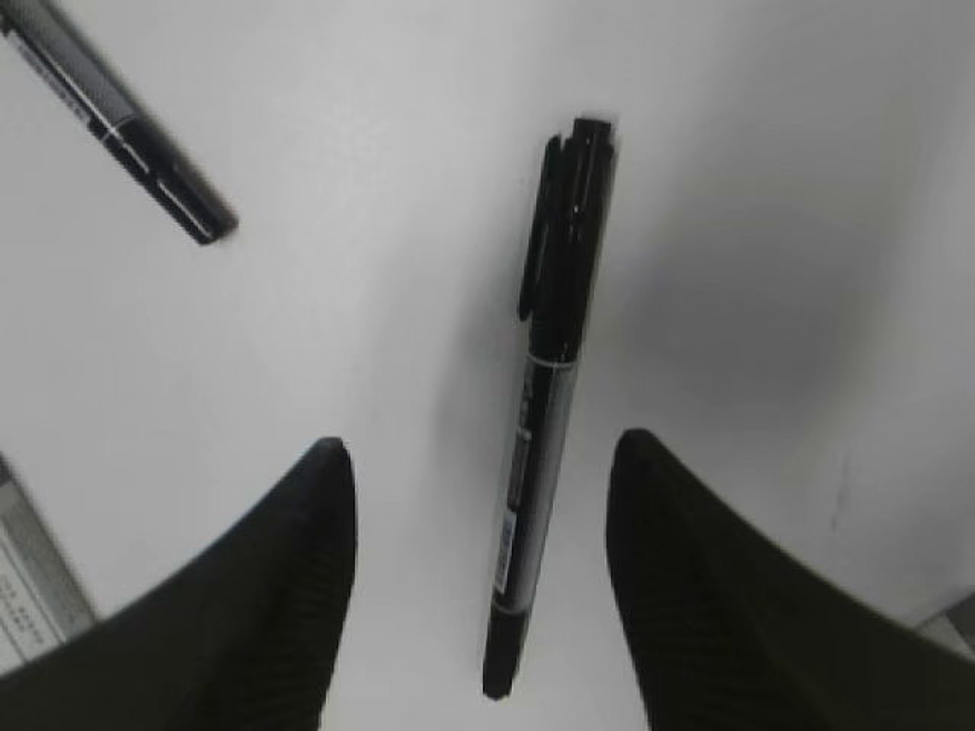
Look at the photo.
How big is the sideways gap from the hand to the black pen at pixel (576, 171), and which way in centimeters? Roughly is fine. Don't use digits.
Right two centimetres
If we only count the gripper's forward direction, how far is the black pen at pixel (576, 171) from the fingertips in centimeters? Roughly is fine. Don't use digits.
Four centimetres
